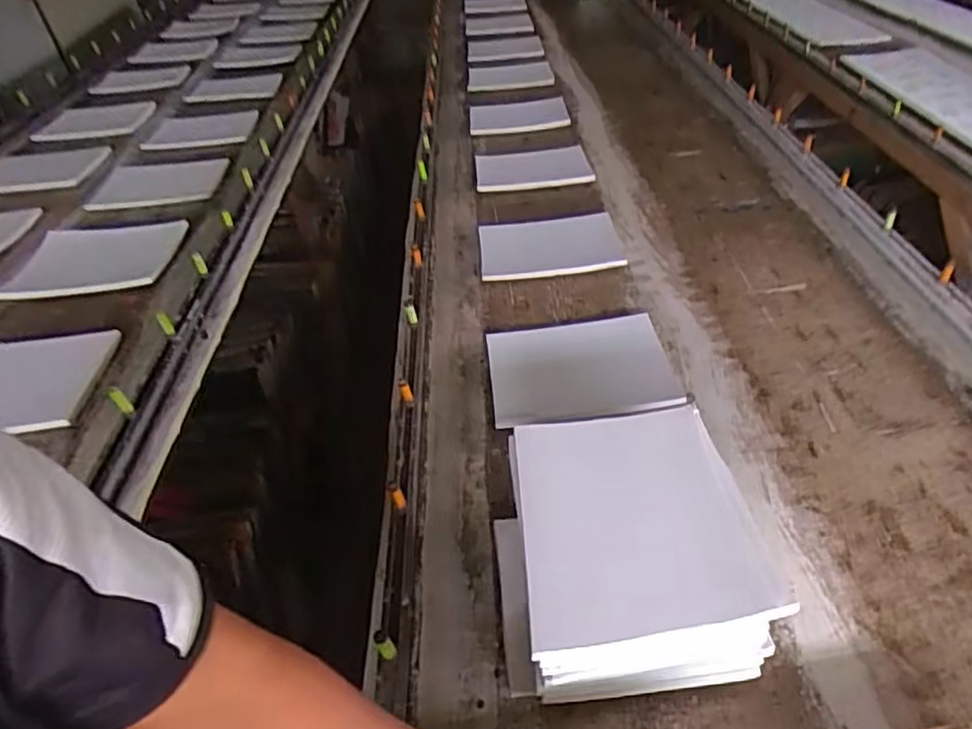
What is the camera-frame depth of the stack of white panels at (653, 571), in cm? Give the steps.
Opposite edges: (653, 410), (687, 686)
True size across the line of sight ≈ 30.2 cm
Size in the image = √((687 − 653)² + (686 − 410)²) = 278 px
Focal length ≈ 650 px
Distance from the camera = focal length × true size / size in the image = 650 × 30.2 / 278 = 70.6 cm
